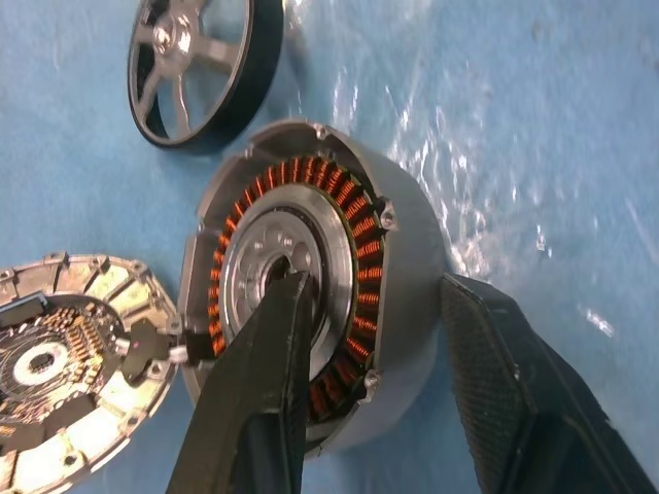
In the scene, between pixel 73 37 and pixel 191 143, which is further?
pixel 73 37

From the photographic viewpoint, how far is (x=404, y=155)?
0.427ft

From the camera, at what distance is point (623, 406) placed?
10.0 centimetres

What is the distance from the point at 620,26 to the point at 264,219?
0.118 m

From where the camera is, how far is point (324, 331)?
0.108m

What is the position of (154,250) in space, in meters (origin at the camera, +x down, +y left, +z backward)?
(0.001, 0.070, -0.161)

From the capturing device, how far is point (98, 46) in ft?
0.623

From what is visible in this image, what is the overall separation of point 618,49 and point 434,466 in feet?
0.423

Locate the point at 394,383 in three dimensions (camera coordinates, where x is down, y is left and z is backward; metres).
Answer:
(0.033, -0.015, -0.097)

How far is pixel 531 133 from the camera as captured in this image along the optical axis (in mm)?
119

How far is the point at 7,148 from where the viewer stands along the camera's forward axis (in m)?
0.201

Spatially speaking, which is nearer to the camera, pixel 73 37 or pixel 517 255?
pixel 517 255

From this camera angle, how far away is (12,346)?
134 mm

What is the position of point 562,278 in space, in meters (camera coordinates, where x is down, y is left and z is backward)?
(0.008, -0.063, -0.109)

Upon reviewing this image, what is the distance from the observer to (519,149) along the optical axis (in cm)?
12.0

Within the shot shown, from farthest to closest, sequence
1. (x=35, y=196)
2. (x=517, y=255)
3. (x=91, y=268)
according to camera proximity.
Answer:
(x=35, y=196) > (x=91, y=268) > (x=517, y=255)

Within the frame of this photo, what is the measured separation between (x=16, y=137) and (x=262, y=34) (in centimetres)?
15.1

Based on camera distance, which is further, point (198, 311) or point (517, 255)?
point (198, 311)

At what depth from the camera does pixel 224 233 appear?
14.6cm

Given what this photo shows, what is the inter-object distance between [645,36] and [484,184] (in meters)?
0.059

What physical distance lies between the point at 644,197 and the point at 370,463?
4.20 inches

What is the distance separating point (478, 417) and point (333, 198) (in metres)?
0.066

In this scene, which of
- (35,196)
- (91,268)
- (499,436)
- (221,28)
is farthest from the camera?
(35,196)
